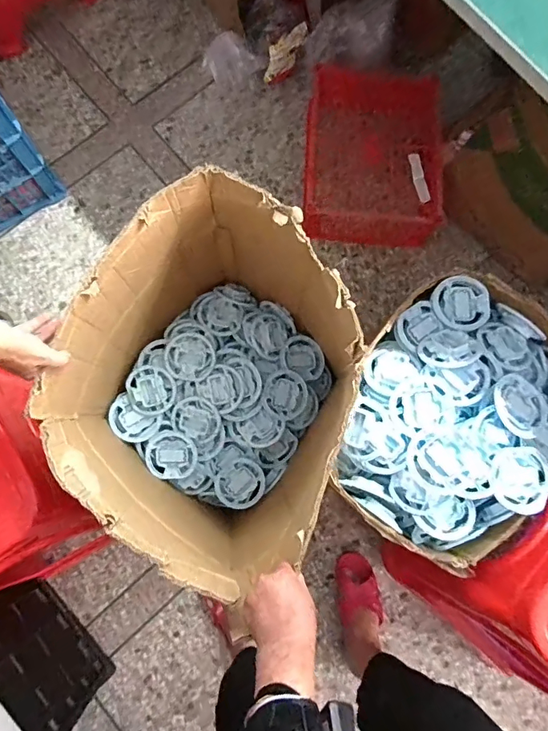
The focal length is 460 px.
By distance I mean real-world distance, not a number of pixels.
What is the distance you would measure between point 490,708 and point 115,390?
1217 mm

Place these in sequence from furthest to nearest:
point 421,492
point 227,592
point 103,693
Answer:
1. point 103,693
2. point 421,492
3. point 227,592

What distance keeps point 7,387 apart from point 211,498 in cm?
50.4

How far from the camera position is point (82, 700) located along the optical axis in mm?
1008

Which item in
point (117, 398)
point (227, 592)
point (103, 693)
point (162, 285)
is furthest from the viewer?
point (103, 693)

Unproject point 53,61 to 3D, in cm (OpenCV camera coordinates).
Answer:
(-70.5, -97.1, 146.6)

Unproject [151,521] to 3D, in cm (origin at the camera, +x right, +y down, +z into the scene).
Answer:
(-20.1, 25.6, 75.3)

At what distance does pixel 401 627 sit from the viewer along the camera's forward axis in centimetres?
118.0

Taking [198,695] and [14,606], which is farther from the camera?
[198,695]

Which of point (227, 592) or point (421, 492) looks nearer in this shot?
point (227, 592)

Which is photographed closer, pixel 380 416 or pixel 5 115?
pixel 380 416

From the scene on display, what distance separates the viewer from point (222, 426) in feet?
3.33

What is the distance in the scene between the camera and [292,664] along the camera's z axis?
1.536 ft

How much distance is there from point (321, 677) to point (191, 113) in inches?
64.73

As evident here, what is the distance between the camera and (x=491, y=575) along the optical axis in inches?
31.31

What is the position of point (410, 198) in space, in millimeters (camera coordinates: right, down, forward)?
(400, -490, 1345)

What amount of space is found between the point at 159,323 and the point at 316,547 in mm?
694

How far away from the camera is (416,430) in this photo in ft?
2.58

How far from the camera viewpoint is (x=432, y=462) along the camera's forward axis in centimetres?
75.1

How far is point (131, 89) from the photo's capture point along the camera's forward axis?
1.47 metres

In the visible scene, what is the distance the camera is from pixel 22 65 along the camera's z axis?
147.8 cm

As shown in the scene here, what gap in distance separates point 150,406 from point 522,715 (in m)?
1.23

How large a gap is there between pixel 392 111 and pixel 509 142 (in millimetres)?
357
